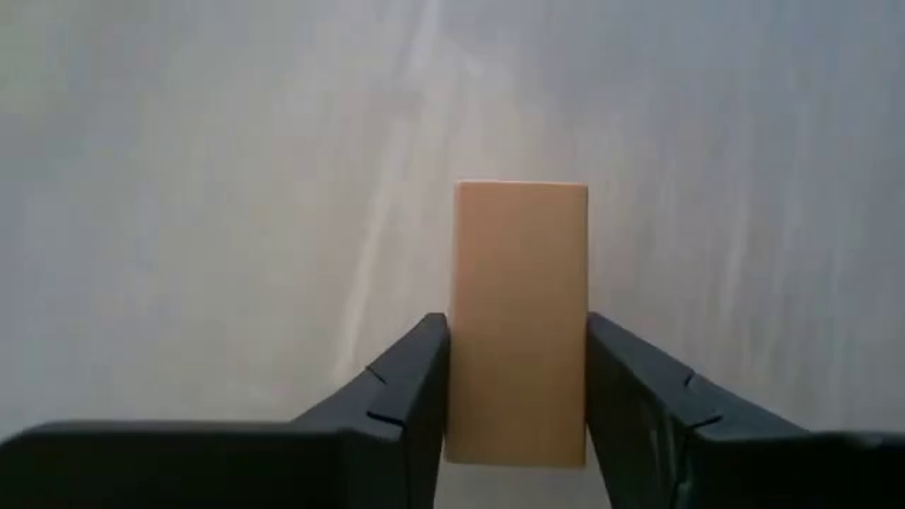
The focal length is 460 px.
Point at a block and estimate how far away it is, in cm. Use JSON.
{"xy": [519, 231], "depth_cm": 10.1}
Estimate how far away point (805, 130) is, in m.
0.14
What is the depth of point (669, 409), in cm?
6.2
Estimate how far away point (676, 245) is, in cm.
13.3
